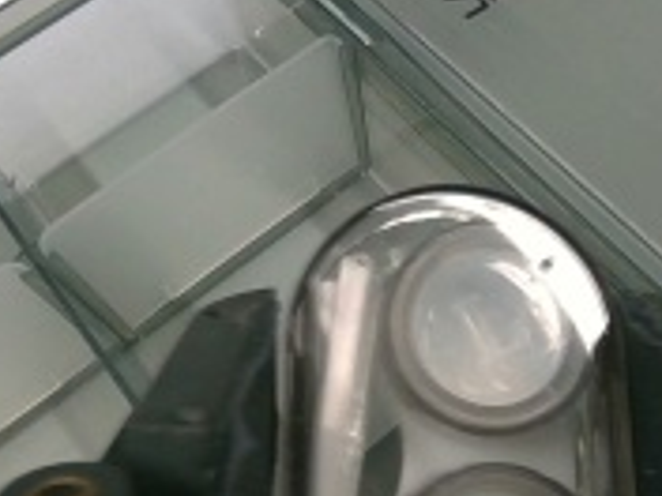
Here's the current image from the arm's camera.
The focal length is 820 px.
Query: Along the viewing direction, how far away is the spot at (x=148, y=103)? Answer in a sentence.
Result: I'd say 19.2 centimetres.
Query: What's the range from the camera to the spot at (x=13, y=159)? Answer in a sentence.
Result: It's about 17.6 centimetres away.
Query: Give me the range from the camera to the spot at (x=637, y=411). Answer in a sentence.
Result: The camera is 8.1 centimetres from the spot at (x=637, y=411).
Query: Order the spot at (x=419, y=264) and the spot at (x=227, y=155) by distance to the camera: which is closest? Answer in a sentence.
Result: The spot at (x=419, y=264) is the nearer one.
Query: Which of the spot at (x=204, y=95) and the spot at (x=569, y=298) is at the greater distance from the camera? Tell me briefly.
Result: The spot at (x=204, y=95), I'd say.
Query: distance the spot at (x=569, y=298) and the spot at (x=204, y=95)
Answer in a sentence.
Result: It comes to 12.7 centimetres.
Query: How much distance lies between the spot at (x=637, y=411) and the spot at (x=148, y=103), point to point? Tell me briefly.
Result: Around 14.1 centimetres.
